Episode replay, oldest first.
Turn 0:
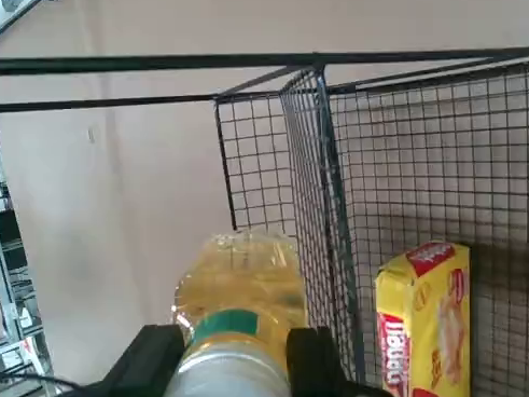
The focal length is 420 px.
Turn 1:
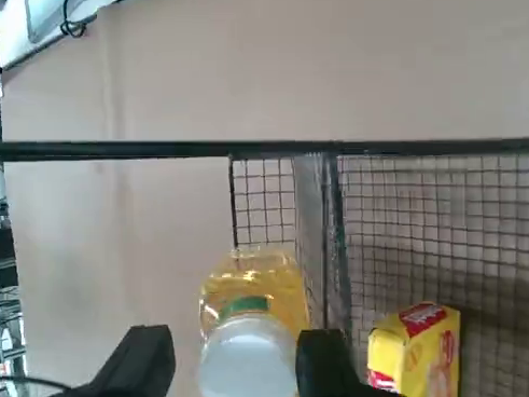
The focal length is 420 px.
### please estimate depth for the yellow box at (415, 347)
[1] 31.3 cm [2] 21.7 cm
[1]

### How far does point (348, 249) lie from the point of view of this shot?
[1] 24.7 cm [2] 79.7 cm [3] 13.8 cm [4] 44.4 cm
[4]

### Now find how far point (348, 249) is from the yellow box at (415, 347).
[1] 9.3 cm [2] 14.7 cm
[2]

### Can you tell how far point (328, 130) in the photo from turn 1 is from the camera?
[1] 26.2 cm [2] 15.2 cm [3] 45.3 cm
[3]

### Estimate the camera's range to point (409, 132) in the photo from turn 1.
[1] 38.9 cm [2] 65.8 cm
[1]

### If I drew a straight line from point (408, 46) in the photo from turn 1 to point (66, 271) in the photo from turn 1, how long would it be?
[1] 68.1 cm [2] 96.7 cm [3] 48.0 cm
[2]

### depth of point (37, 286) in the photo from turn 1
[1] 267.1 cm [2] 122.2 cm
[2]

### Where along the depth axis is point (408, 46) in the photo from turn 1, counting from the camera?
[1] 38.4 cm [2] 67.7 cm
[1]

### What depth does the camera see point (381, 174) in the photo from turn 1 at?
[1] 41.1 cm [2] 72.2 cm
[1]

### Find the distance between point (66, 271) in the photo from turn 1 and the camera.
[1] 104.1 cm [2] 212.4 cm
[1]

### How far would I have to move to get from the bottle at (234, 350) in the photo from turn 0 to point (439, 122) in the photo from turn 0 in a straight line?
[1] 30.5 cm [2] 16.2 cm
[1]

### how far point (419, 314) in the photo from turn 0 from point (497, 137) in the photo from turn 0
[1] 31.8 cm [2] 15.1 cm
[2]

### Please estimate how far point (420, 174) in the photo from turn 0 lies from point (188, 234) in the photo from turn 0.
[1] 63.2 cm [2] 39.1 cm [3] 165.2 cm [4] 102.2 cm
[2]

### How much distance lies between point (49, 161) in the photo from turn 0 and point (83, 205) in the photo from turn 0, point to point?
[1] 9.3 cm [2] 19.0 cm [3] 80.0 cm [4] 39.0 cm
[2]

